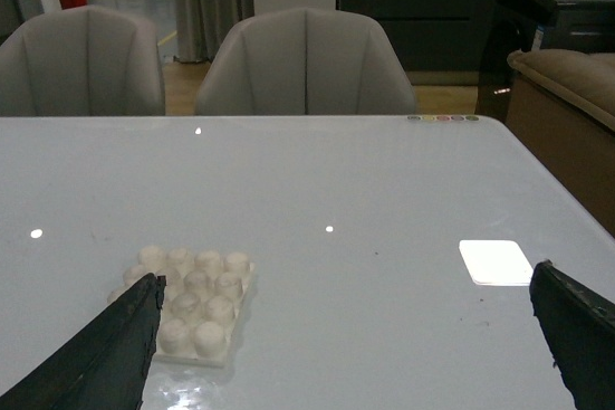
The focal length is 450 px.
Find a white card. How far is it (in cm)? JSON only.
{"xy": [496, 261], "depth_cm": 51.0}
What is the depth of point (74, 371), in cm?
7.0
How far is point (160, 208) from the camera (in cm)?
61.2
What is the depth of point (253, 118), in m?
0.891
